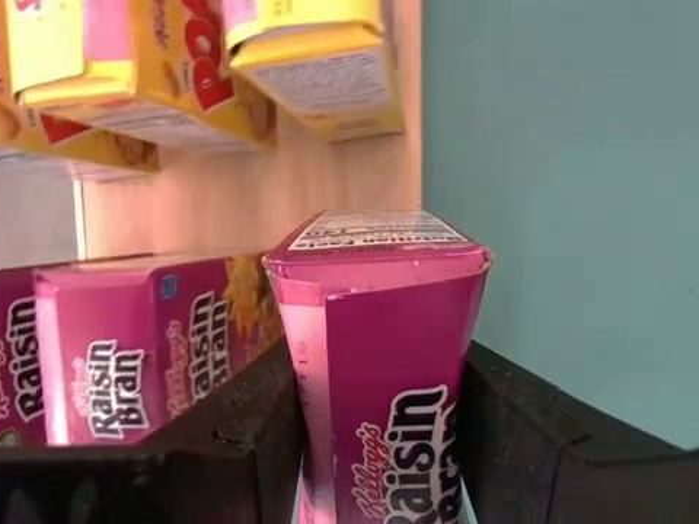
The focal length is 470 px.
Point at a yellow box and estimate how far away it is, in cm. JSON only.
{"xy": [313, 45], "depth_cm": 11.8}
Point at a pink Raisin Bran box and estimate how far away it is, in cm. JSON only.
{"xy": [377, 274], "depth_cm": 7.6}
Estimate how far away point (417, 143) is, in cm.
23.2
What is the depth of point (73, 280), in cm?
14.0
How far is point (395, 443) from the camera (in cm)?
8.0
